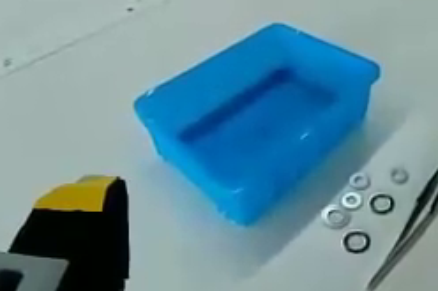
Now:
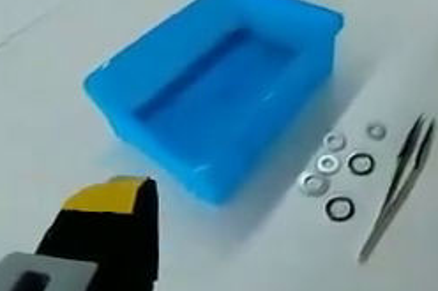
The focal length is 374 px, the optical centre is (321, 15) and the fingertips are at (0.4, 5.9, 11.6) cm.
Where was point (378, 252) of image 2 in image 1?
[387, 283]
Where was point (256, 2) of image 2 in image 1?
[300, 46]
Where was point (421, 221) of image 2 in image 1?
[430, 259]
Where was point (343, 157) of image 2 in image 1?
[366, 196]
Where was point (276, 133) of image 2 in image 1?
[307, 168]
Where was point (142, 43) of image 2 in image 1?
[192, 73]
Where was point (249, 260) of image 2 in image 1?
[269, 280]
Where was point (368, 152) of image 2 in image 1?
[389, 194]
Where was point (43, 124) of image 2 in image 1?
[87, 135]
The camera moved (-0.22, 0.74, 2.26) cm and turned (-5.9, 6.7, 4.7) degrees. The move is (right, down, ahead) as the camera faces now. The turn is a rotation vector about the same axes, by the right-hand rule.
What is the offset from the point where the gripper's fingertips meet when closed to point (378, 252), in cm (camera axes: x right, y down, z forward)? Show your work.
Same point in image 1: (387, 283)
Lens distortion: too large to triangulate
Depth ~ 18.0 cm
Right of the camera ~ 3.2 cm
Down from the camera ~ 13.5 cm
From the fingertips = (right, down, depth) - fingertips = (3.2, 13.5, 18.0) - (0.4, 5.9, 11.6) = (2.8, 7.6, 6.4) cm
Between the fingers? no
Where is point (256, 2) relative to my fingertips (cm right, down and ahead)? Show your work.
Same point in image 1: (300, 46)
Lens distortion: small
Without the rotation = (300, 46) rotated by (5.9, -6.7, -4.7) degrees = (257, 11)
Disparity in y = 11 - 2 = 9 px, too small to triangulate
Depth ~ 32.3 cm
Right of the camera = (x - centre x) * depth / focal length = (256 - 321) * 32.3 / 374 = -5.6 cm
Down from the camera = (y - centre y) * depth / focal length = (2 - 15) * 32.3 / 374 = -1.1 cm
From the fingertips = (right, down, depth) - fingertips = (-5.6, -1.1, 32.3) - (0.4, 5.9, 11.6) = (-6.0, -7.0, 20.7) cm
Between the fingers? no
